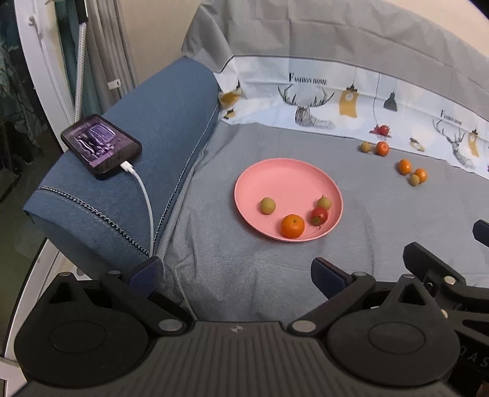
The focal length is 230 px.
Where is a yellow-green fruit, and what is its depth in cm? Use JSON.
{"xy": [267, 205], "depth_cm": 39.1}
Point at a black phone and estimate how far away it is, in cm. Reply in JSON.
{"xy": [102, 146], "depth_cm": 27.0}
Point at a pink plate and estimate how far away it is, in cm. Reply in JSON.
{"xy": [292, 182], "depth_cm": 44.6}
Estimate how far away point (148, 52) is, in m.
0.808
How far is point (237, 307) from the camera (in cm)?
29.9
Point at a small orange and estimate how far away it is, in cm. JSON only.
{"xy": [292, 225], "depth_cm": 35.0}
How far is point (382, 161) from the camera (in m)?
0.503
